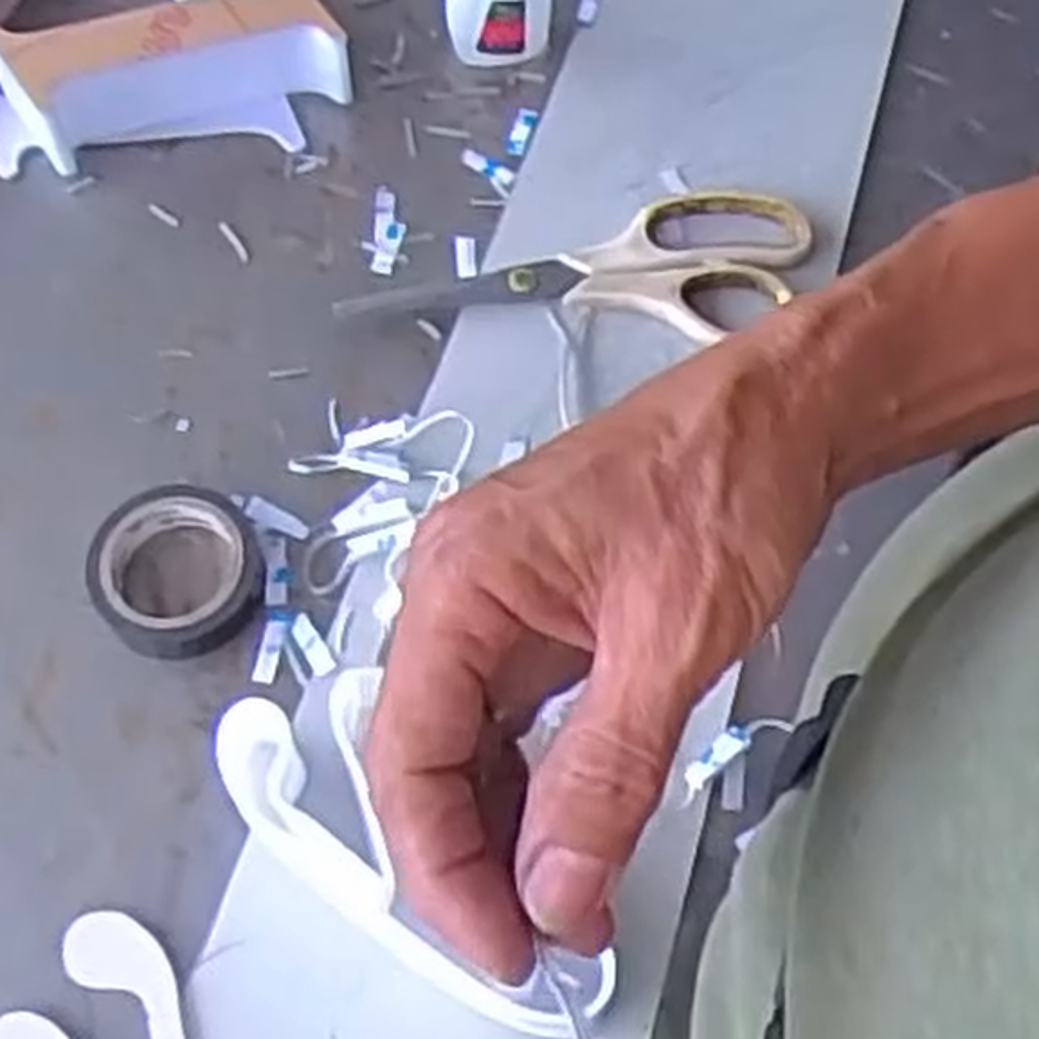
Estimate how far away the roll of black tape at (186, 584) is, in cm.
49.7
